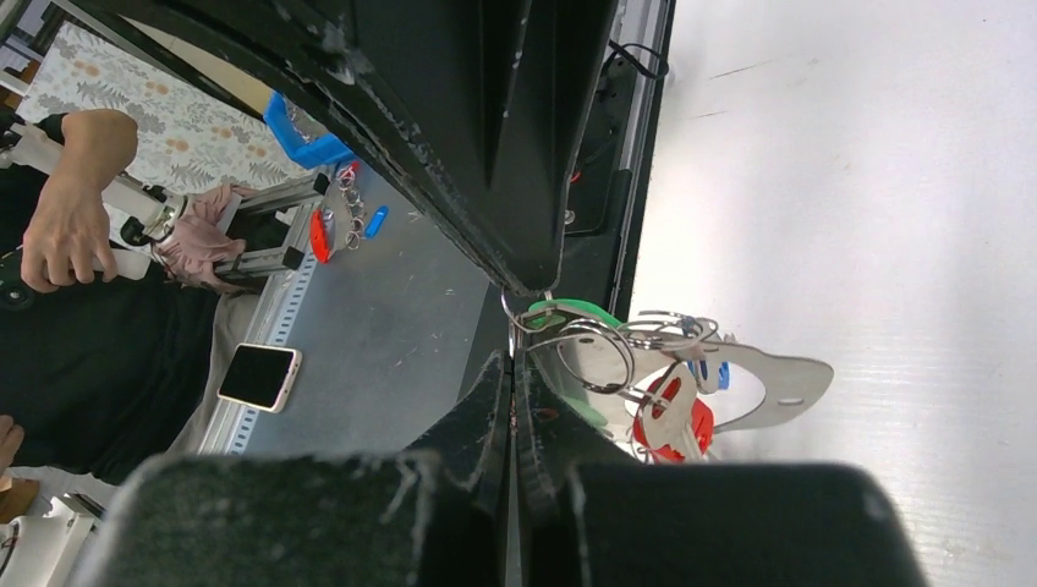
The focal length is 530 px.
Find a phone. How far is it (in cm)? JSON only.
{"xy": [264, 366], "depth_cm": 68.3}
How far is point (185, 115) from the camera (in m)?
2.163
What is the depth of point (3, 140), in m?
0.756
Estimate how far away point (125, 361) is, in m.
0.854
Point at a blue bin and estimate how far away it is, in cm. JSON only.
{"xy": [325, 152], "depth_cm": 77.1}
